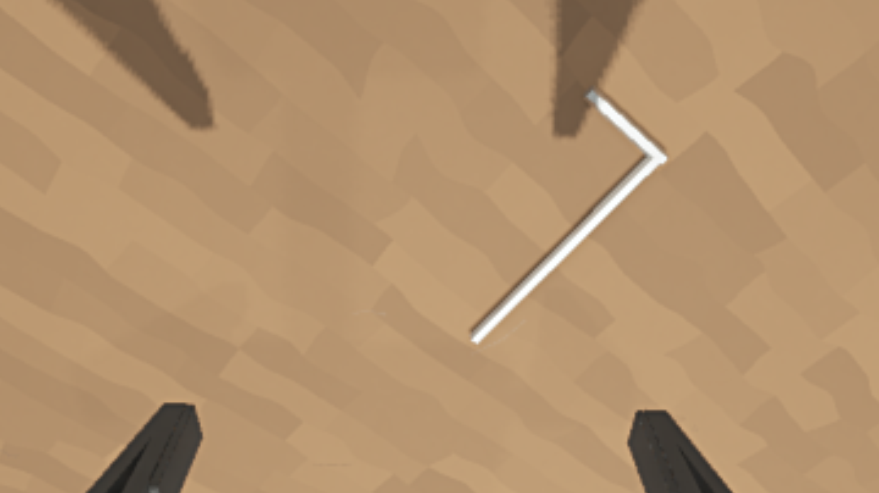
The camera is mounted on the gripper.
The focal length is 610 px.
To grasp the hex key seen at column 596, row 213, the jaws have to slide right.
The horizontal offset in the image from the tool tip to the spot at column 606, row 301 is 6.1 centimeters to the right.
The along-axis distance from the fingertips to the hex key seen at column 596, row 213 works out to 7.7 centimeters.
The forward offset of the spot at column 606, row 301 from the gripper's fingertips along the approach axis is 8.0 centimeters.
